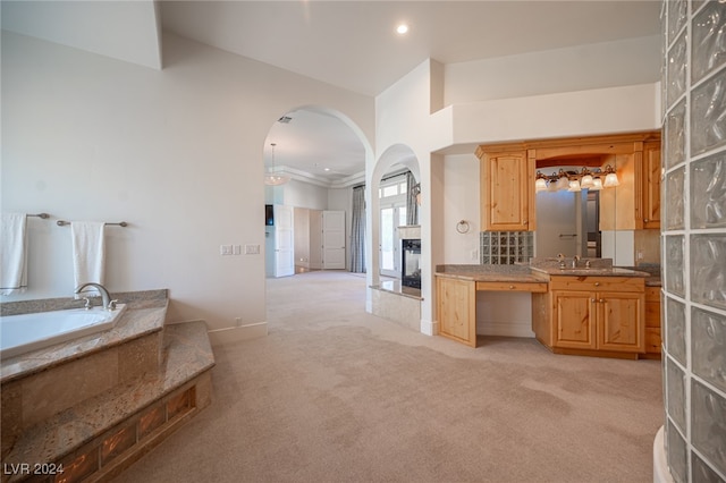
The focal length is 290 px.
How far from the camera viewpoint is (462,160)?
3.74 m

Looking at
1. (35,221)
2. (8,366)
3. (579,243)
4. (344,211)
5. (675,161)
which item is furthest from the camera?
(344,211)

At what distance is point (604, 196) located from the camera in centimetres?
348

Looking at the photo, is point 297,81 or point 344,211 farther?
point 344,211

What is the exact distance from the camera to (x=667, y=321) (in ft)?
3.98

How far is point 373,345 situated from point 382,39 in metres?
3.40

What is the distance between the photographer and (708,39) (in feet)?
3.21

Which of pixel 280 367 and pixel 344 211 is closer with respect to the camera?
pixel 280 367

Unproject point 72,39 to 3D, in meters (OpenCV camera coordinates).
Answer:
(-2.55, -1.78, 2.57)

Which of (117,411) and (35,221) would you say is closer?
(117,411)

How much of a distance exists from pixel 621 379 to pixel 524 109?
274 cm

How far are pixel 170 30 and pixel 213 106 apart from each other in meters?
0.78

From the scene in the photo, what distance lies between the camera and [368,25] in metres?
3.01

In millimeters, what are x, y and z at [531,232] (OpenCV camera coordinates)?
(2070, -105, 3607)

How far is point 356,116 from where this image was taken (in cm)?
440

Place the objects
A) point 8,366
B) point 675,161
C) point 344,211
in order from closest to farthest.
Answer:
point 675,161 < point 8,366 < point 344,211

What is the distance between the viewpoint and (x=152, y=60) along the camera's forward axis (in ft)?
9.46

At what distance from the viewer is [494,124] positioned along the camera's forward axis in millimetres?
3262

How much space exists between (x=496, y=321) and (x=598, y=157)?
228 centimetres

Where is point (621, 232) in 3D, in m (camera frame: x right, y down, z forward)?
(2.96, -0.10, 3.37)

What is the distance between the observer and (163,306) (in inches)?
113

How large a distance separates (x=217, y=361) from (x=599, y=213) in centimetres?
456

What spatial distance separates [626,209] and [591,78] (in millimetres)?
1535
